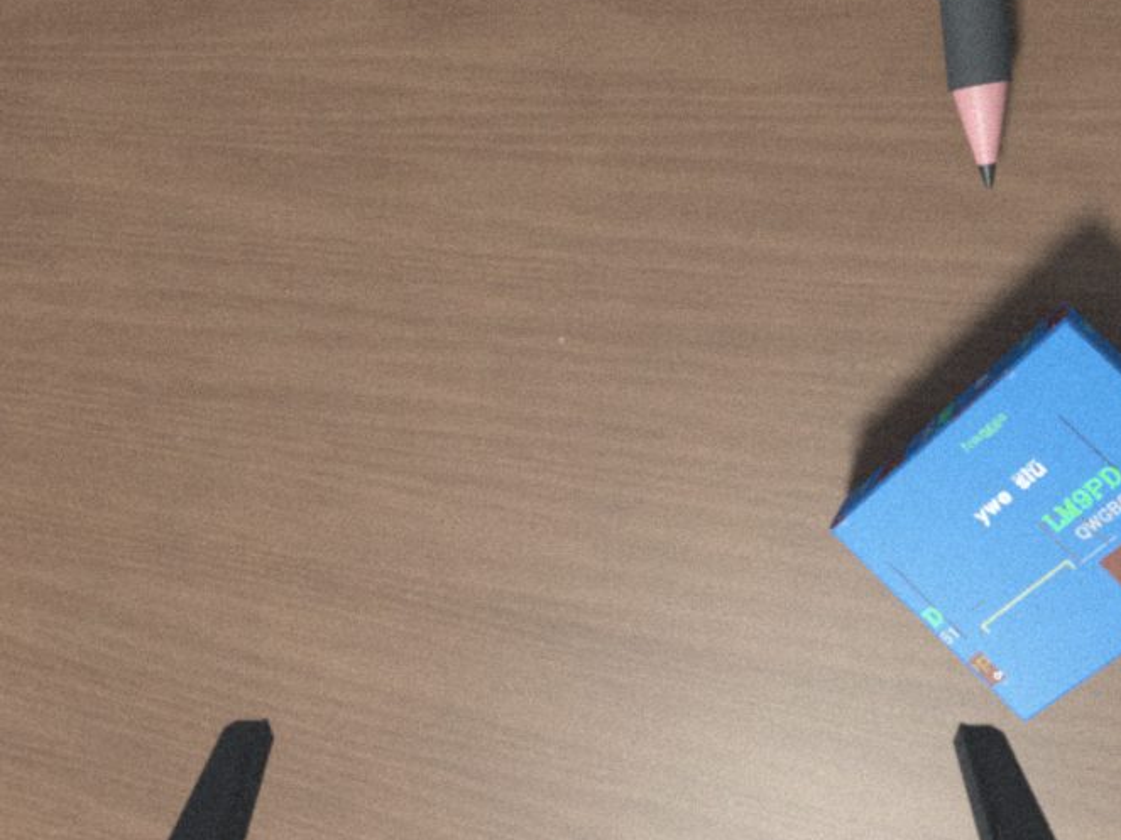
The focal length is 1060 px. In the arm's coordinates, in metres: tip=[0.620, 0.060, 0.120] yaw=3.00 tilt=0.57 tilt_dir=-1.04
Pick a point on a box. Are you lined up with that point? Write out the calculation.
Box: at (1045, 516)
Spot straight below the gripper: (821, 437)
Offset right in the image ≈ 0.052 m
Offset up in the image ≈ -0.006 m
Image right, in the arm's axes = (cos(yaw), sin(yaw)) = (cos(3.00), sin(3.00)) = (-0.990, 0.141)
Image up, in the arm's axes = (-sin(yaw), cos(yaw)) = (-0.141, -0.990)
Move = offset right · image right + offset up · image up = 0.052 · (-0.990, 0.141) + (-0.006) · (-0.141, -0.990) = (-0.051, 0.013) m
New position = tip + move = (0.620, 0.060) + (-0.051, 0.013) = (0.569, 0.073) m
Distance to move = √((-0.051)² + 0.013²) = 0.053 m
Lined up (within 0.02 m)? 0.053 ≥ 0.02, so no
